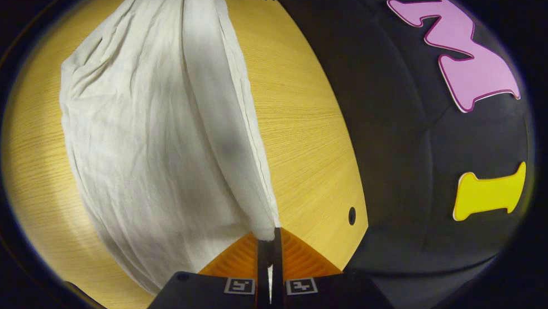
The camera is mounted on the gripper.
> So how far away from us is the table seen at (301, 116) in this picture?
Approximately 12 in.
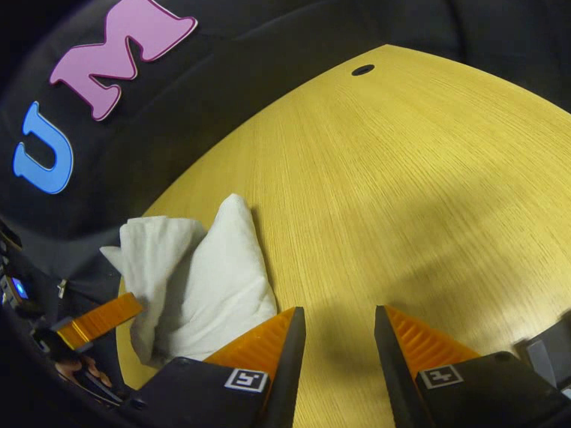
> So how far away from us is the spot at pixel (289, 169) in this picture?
Approximately 14 in.
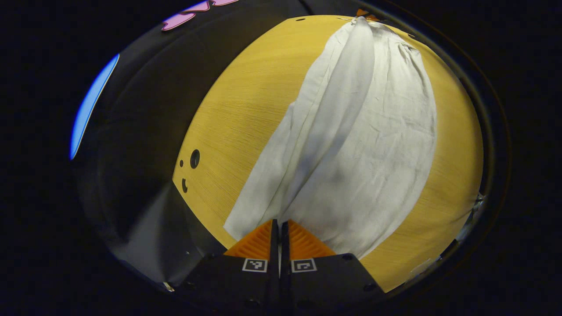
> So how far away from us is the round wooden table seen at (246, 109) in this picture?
Approximately 11 in.
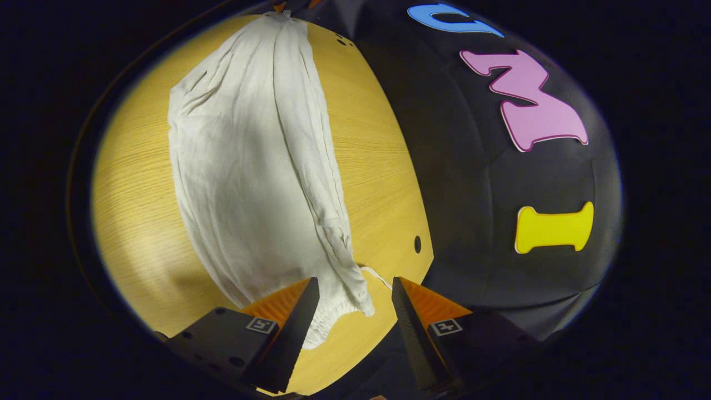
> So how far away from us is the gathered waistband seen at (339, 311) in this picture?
Approximately 8 in.
